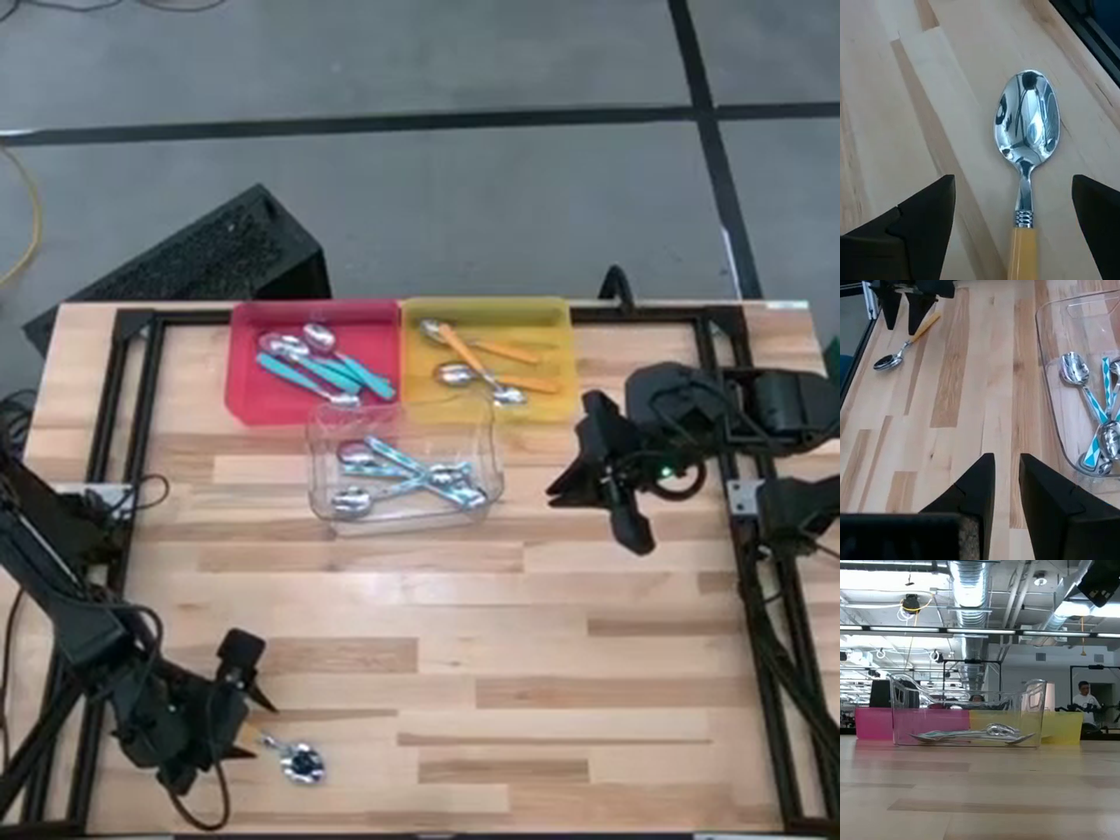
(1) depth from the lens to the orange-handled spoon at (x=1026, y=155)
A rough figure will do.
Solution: Close to 0.14 m.
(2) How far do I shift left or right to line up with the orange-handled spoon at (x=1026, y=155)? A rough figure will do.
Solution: I'd say 0.01 m right.
